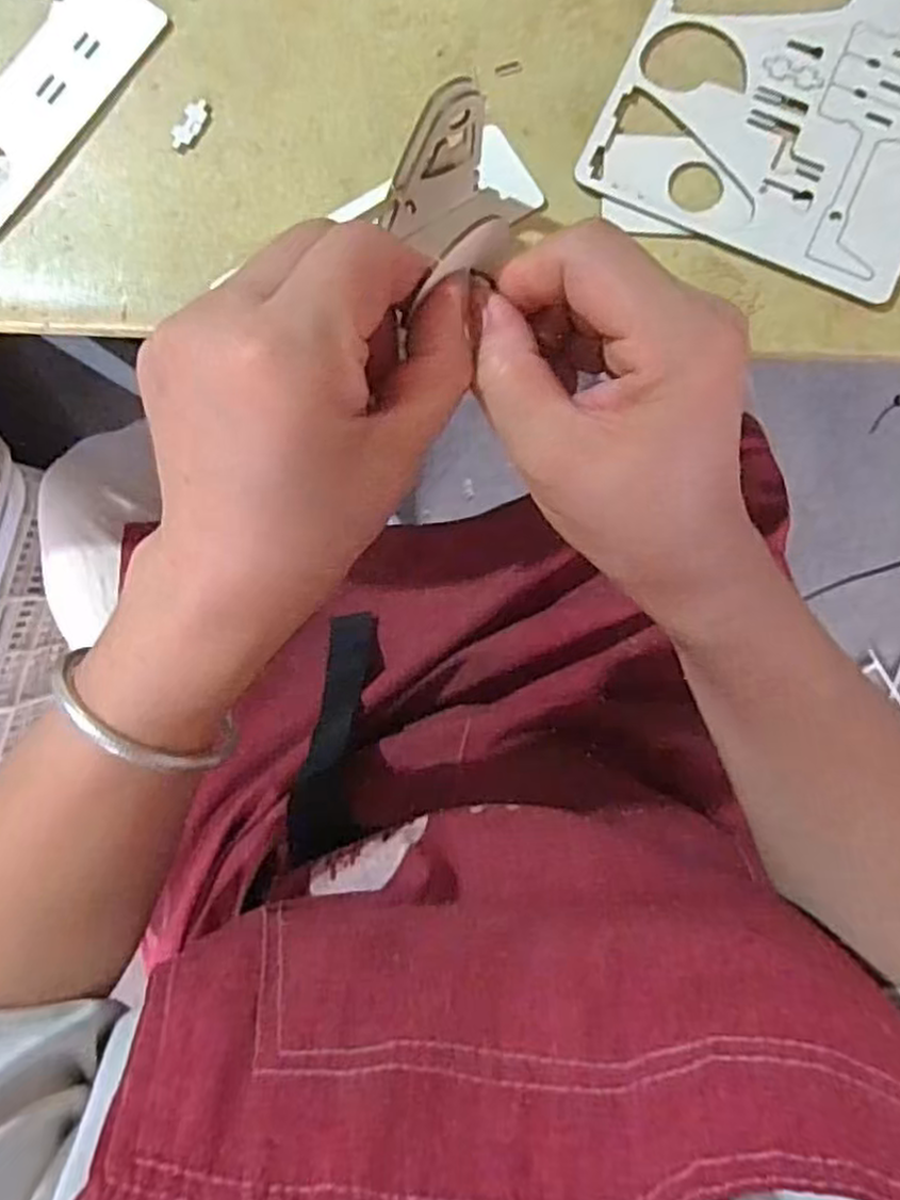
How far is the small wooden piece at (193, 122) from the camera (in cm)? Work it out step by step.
Edges: (206, 100), (174, 150)
Real span: about 2.7 cm
Apparent span = sqrt((206 - 174)^2 + (150 - 100)^2) = 59 px
Focal length: about 770 px
Distance from the camera = focal length * real span / apparent span = 770 * 2.7 / 59 = 35.2 cm
